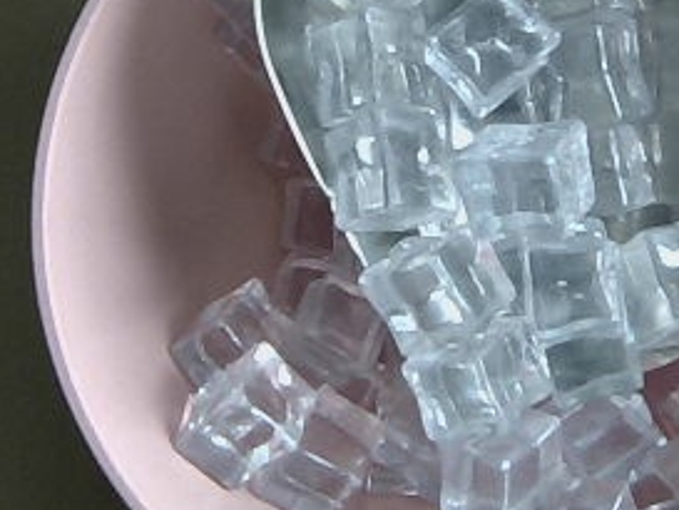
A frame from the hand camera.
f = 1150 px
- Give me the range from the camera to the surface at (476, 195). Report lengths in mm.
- about 245mm
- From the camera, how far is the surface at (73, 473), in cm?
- about 35.2cm
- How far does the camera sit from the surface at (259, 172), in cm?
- about 32.5cm
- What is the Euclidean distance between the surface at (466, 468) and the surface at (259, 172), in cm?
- about 10.8cm
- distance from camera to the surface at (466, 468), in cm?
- about 26.2cm
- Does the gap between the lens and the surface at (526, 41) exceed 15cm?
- yep
